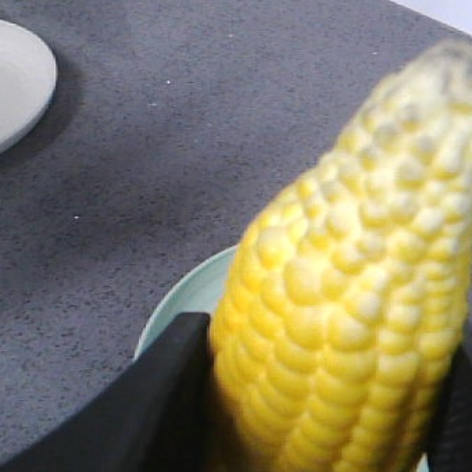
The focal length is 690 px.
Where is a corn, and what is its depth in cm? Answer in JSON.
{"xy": [340, 314], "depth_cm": 9.3}
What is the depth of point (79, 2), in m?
0.675
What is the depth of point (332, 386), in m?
0.095
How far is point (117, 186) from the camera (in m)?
0.511
